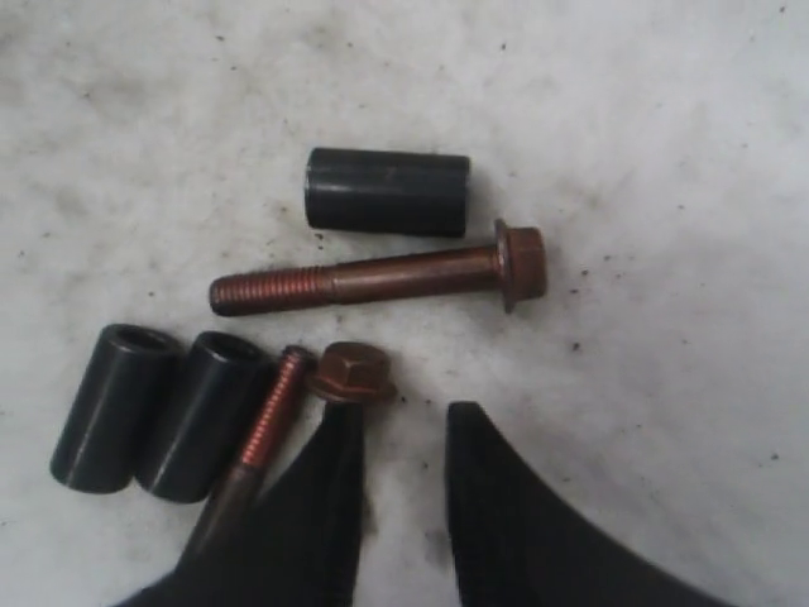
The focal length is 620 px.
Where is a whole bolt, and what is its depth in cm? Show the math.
Location: (381, 277)
Edge pixels: (268, 269), (544, 265)
Size in pixels = √((544 - 268)² + (269 - 265)²) = 276 px
Physical size ≈ 6.3 cm
Depth = focal length · physical size / size in pixels = 620 · 6.3 / 276 = 14.2 cm
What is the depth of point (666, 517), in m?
0.142
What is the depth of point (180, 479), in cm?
13.3
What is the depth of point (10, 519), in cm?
15.1
